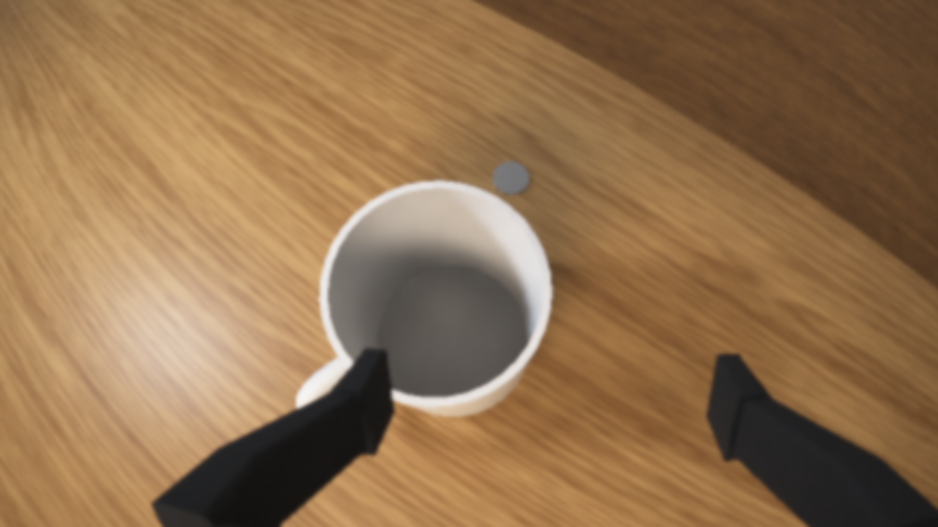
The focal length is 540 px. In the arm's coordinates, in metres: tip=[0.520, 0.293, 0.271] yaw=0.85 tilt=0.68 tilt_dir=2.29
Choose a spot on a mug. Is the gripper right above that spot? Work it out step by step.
Mug: pixel (436, 296)
Where the gripper would land if it went straight down: (516, 416)
Offset right in the image: about -0.049 m
Offset up in the image: about 0.066 m
Image right, in the arm's axes = (cos(yaw), sin(yaw)) = (cos(0.85), sin(0.85)) = (0.660, 0.751)
Image up, in the arm's axes = (-sin(yaw), cos(yaw)) = (-0.751, 0.660)
Move = offset right * image right + offset up * image up = -0.049 * (0.660, 0.751) + 0.066 * (-0.751, 0.660) = (-0.082, 0.007) m
Target = tip + move = (0.520, 0.293) + (-0.082, 0.007) = (0.438, 0.300) m
Length of the move = sqrt((-0.082)^2 + 0.007^2) = 0.082 m
Lined up (within 0.02 m)? 0.082 >= 0.02, so no
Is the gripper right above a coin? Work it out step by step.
Coin: pixel (510, 178)
Where the gripper would land if it went straight down: (516, 416)
Offset right in the image: about -0.010 m
Offset up in the image: about 0.146 m
Image right, in the arm's axes = (cos(yaw), sin(yaw)) = (cos(0.85), sin(0.85)) = (0.660, 0.751)
Image up, in the arm's axes = (-sin(yaw), cos(yaw)) = (-0.751, 0.660)
Move = offset right * image right + offset up * image up = -0.010 * (0.660, 0.751) + 0.146 * (-0.751, 0.660) = (-0.116, 0.089) m
Target = tip + move = (0.520, 0.293) + (-0.116, 0.089) = (0.404, 0.382) m
Length of the move = sqrt((-0.116)^2 + 0.089^2) = 0.146 m
Lined up (within 0.02 m)? 0.146 >= 0.02, so no
